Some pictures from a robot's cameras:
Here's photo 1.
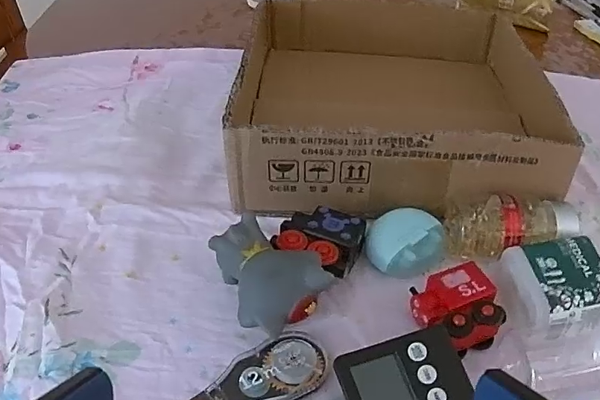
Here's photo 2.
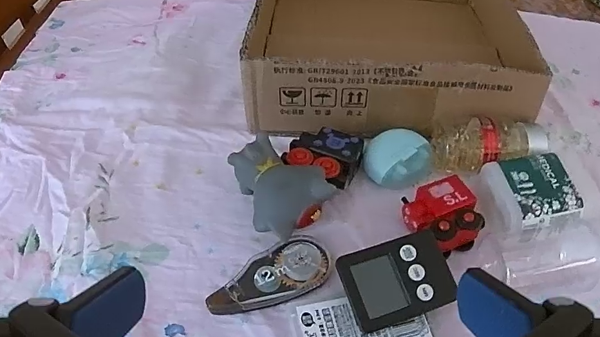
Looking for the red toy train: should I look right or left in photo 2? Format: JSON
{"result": "right"}
